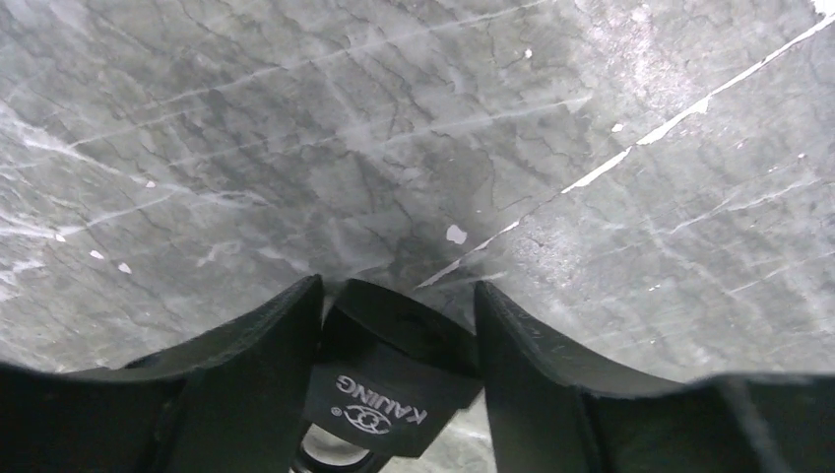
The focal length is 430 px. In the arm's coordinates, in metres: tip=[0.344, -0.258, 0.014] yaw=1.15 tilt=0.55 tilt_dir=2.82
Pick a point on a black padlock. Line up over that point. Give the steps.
Black padlock: pixel (395, 378)
Spot straight below the gripper: (399, 289)
Offset right in the picture ≈ 0.001 m
Offset up in the picture ≈ -0.018 m
Picture right, in the arm's axes = (cos(yaw), sin(yaw)) = (cos(1.15), sin(1.15)) = (0.408, 0.913)
Picture up, in the arm's axes = (-sin(yaw), cos(yaw)) = (-0.913, 0.408)
Move = offset right × picture right + offset up × picture up = 0.001 × (0.408, 0.913) + (-0.018) × (-0.913, 0.408) = (0.017, -0.006) m
Goal = tip + move = (0.344, -0.258) + (0.017, -0.006) = (0.361, -0.264) m
Distance to move = √(0.017² + (-0.006)²) = 0.018 m
Lined up already (within 0.02 m)? 0.018 < 0.02, so yes
